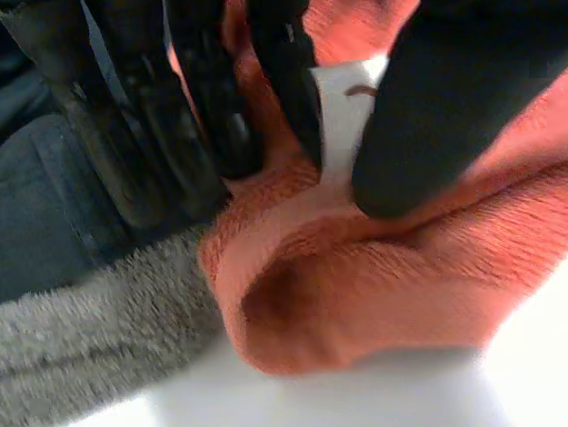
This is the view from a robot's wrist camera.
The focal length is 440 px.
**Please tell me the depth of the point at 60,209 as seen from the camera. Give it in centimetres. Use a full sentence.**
Looking through the camera, the point at 60,209 is about 14.9 centimetres away.

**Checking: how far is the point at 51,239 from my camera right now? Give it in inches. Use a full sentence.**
The camera is separated from the point at 51,239 by 5.9 inches.

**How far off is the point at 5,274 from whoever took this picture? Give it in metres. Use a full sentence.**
Measured from the camera, the point at 5,274 is 0.147 metres away.

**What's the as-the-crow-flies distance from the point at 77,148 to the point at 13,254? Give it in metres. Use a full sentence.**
The distance from the point at 77,148 to the point at 13,254 is 0.043 metres.

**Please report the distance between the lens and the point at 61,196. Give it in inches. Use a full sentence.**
The distance from the camera to the point at 61,196 is 5.9 inches.

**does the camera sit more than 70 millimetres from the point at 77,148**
Yes.

